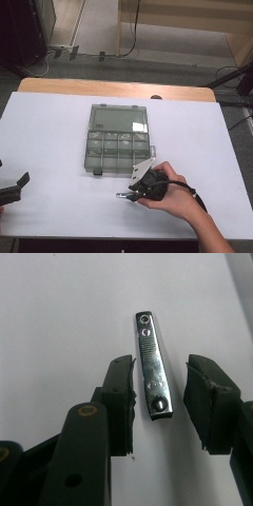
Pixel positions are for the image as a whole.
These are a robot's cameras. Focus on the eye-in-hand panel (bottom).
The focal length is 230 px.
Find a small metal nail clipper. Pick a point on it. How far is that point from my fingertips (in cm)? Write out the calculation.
Where the fingertips would meet: pixel (162, 392), depth ≈ 11.2 cm
Small metal nail clipper: pixel (154, 366), depth ≈ 11.5 cm
Forward = object depth - fingertip depth = 11.5 - 11.2 = 0.3 cm
Right of the fingertips ≈ -0.4 cm
Down from the fingertips ≈ -1.3 cm
Straight-line distance = sqrt(forward^2 + right^2 + down^2) = sqrt(0.3^2 + (-0.4)^2 + (-1.3)^2) = 1.4 cm
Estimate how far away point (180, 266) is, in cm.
13.2
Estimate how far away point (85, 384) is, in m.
0.122
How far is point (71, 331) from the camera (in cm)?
12.7
